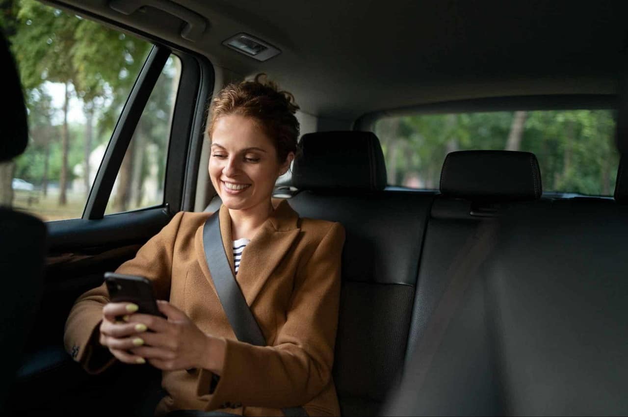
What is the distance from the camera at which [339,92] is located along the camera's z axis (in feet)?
10.6

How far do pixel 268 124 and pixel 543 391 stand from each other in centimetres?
120

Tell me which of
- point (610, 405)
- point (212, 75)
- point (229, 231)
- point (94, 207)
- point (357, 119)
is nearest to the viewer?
point (610, 405)

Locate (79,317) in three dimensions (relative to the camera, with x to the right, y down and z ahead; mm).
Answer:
(-675, 313, 1583)

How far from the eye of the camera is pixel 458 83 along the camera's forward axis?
3074mm

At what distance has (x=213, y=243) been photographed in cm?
177

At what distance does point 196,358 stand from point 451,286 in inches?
26.0

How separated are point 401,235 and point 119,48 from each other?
6.31 feet

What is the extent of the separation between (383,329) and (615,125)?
1.04 m

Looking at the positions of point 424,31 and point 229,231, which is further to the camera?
point 424,31

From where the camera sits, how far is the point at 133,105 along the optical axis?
2.39 m

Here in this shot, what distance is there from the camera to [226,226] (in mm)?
1821

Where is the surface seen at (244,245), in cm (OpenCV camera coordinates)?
(-23, 12, 183)

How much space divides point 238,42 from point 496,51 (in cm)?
118

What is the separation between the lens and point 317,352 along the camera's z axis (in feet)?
5.13

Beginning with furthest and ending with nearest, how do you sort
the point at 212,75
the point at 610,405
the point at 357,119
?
1. the point at 357,119
2. the point at 212,75
3. the point at 610,405

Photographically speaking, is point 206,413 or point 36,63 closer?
point 206,413

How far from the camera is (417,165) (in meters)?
19.8

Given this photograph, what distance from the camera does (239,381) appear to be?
4.45 feet

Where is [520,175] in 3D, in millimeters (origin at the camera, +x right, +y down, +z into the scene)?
(774, -122, 2057)

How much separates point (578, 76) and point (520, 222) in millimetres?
2092

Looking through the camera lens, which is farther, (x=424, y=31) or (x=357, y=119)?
(x=357, y=119)

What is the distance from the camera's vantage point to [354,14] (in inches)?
85.8
